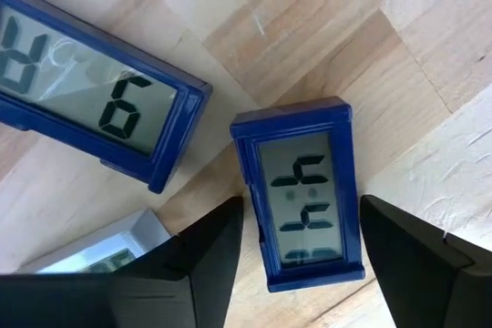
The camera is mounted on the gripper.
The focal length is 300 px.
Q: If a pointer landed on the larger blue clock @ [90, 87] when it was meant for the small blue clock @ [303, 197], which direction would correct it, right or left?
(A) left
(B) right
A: (B)
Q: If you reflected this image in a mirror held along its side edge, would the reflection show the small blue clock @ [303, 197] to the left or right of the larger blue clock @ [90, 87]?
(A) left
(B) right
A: (A)
